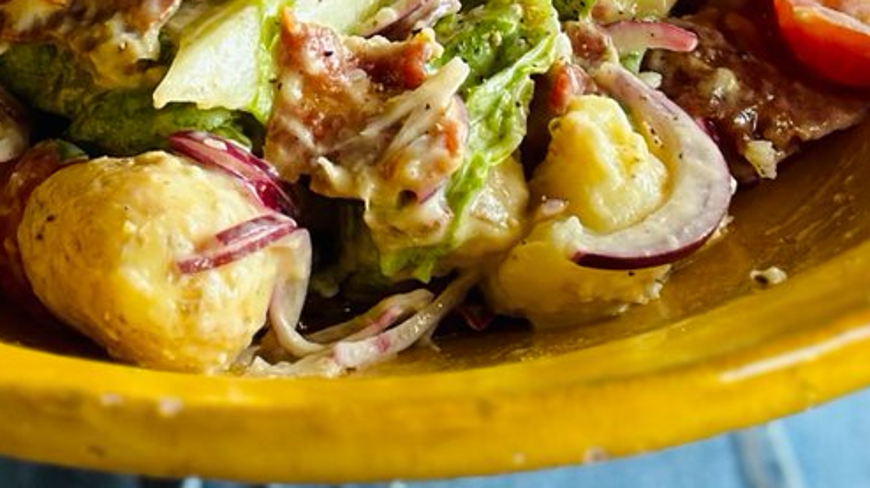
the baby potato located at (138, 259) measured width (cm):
4
